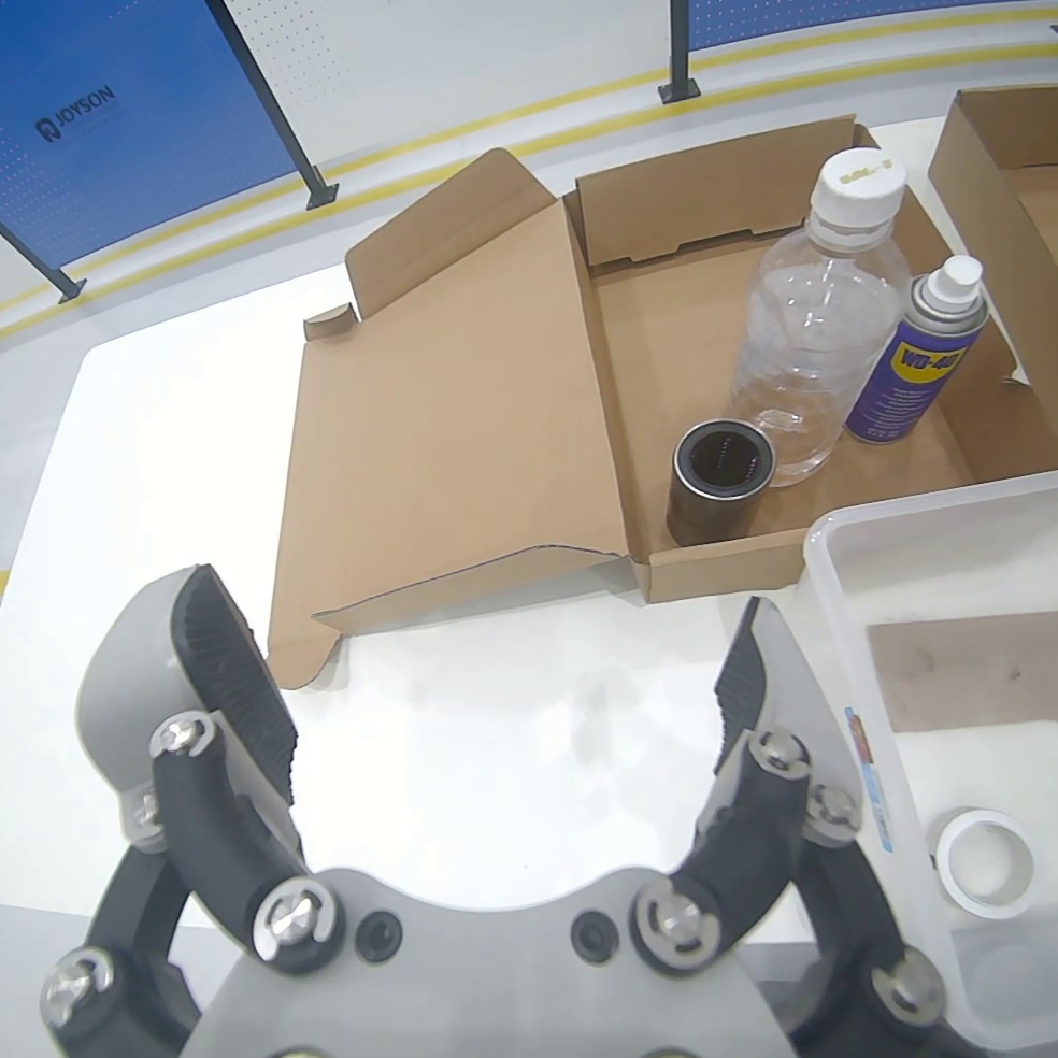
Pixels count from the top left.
How wide is the bottle where the fingers would close on it? I need it in mm. No need to be exact. Answer in a sentence.

It measures about 65 mm.

Nearer to camera: the bottle, or the white bench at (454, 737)? Tell me briefly.

The bottle, it seems.

Can you estimate how long the bottle is? I need it in mm. No need to be exact. Tell me briefly.

127 mm.

